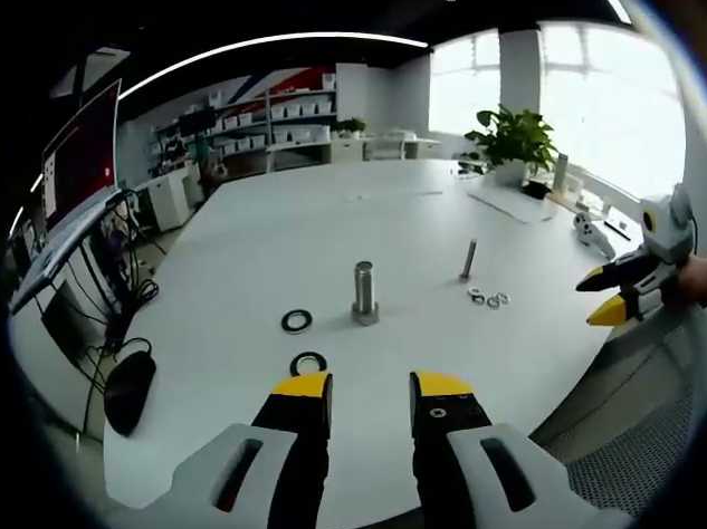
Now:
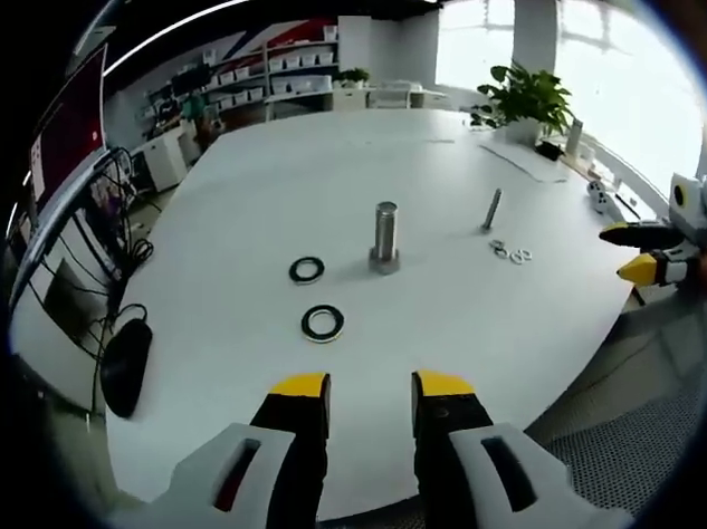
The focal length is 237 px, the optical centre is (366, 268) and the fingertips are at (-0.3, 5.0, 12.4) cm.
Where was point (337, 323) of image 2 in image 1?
[321, 367]
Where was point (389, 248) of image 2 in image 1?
[368, 302]
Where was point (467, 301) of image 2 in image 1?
[443, 347]
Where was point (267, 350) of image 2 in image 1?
[258, 389]
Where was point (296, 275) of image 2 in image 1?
[287, 325]
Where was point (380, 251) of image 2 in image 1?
[360, 305]
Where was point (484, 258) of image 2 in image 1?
[462, 306]
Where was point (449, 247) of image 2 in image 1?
[428, 297]
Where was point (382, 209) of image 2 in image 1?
[360, 268]
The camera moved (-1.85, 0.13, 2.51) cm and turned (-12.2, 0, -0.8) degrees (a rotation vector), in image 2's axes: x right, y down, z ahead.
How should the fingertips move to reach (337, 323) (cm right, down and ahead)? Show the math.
Match in image 1: (321, 367)
Lens distortion: too large to triangulate
Depth by eye ≈ 19.3 cm
Right of the camera = (x - centre x) * depth / focal length = (337 - 366) * 19.3 / 237 = -2.4 cm
Down from the camera = (y - centre y) * depth / focal length = (323 - 268) * 19.3 / 237 = 4.5 cm
From the fingertips = (right, down, depth) - fingertips = (-2.4, 4.5, 19.3) - (-0.3, 5.0, 12.4) = (-2.1, -0.5, 6.9) cm
Between the fingers? no
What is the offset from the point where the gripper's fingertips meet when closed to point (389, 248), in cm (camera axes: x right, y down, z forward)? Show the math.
Match in image 1: (368, 302)
Lens distortion: small
Corrected for the turn = (368, 302) rotated by (12.2, 0, 0.8) degrees = (368, 251)
Shift in x = 368 - 389 = -21 px
Pixels from centre = 368 - 366 = 2 px
Depth = (focal length * move right - pixels from centre * move ahead) / shift = (237 * (-1.85) - 2 * 2.51) / (-21) = (-438.45 - 5.02) / (-21) = -443.47 / (-21) = 21.1 cm
Right of the camera = (x - centre x) * depth / focal length = (389 - 366) * 21.1 / 237 = 2.0 cm
Down from the camera = (y - centre y) * depth / focal length = (248 - 268) * 21.1 / 237 = -1.8 cm
From the fingertips = (right, down, depth) - fingertips = (2.0, -1.8, 21.1) - (-0.3, 5.0, 12.4) = (2.3, -6.8, 8.7) cm
Between the fingers? no
